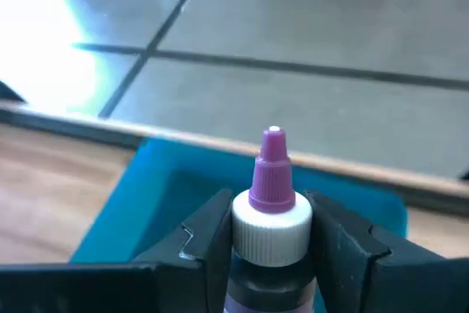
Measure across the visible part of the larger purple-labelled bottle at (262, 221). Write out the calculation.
Real size ~ 2.4 cm
Edge pixels: (233, 219), (310, 225)
Size in the image = sqrt((310 - 233)**2 + (225 - 219)**2) = 77 px
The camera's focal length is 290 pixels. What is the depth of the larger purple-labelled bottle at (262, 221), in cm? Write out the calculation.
Distance from the camera = focal length * real size / size in the image = 290 * 2.4 / 77 = 9.0 cm
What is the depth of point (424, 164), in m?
1.20
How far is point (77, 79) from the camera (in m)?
1.80
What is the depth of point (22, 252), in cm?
31.5
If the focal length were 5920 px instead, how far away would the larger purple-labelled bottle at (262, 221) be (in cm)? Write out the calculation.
Distance from the camera = focal length * real size / size in the image = 5920 * 2.4 / 77 = 184.5 cm
